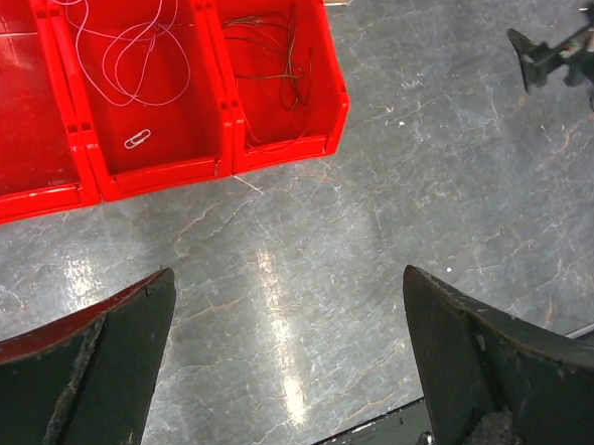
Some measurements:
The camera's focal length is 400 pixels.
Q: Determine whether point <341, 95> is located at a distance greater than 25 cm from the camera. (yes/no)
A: Yes.
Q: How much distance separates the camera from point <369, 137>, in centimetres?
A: 49.2 cm.
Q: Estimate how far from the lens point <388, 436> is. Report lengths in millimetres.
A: 480 mm.
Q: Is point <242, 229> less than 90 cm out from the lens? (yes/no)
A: Yes.
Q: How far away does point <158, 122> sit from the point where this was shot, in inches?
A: 15.5 in.
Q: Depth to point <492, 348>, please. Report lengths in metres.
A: 0.083 m.
